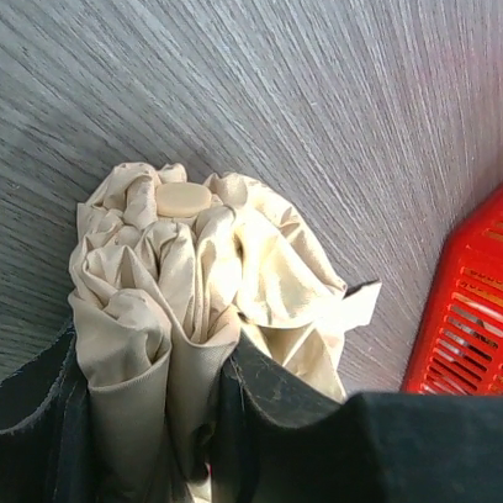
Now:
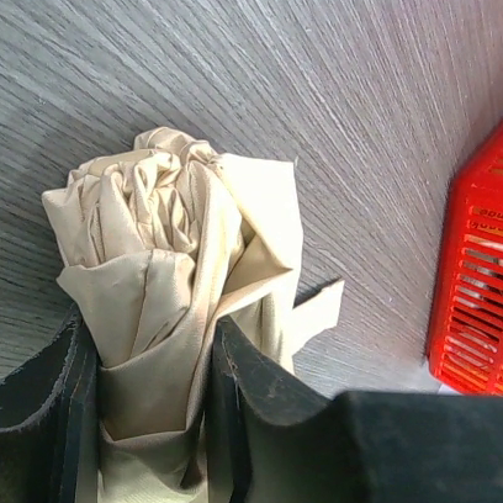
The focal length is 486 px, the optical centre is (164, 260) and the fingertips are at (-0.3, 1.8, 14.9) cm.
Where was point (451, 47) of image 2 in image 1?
[463, 112]
